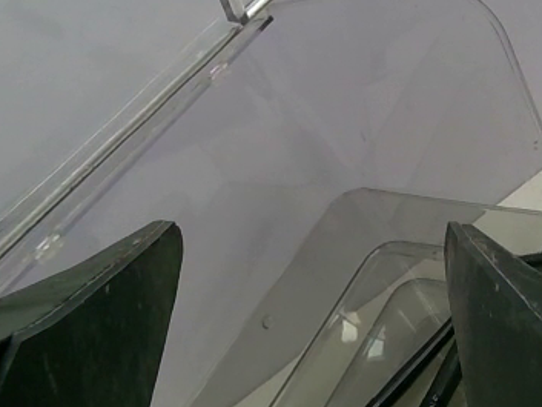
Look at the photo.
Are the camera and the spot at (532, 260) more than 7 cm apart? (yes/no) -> Yes.
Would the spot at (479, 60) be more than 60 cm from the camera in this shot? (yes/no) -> No.
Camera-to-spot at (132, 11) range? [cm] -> 38.0
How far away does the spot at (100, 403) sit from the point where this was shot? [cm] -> 10.8
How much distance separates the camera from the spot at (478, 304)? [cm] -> 11.4
